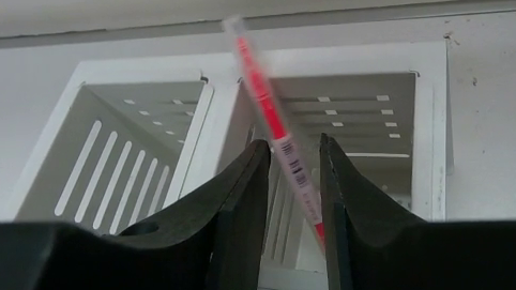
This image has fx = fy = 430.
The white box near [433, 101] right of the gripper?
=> yes
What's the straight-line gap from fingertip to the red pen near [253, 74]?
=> approximately 4.3 centimeters
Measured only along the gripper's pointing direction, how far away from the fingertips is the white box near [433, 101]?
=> approximately 1.4 centimeters
